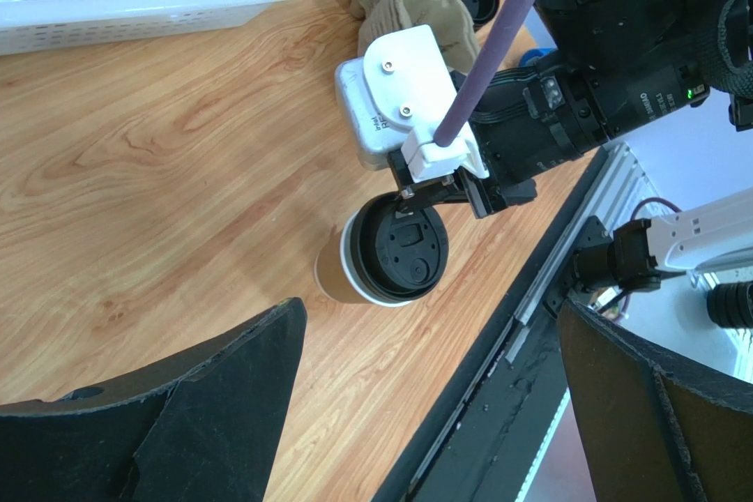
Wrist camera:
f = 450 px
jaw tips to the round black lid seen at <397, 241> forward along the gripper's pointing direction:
149 mm
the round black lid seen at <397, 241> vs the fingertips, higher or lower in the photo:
higher
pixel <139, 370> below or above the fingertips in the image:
below
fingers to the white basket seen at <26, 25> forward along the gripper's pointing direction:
181 mm
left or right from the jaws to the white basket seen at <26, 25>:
left
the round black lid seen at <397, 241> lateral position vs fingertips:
left 28 mm
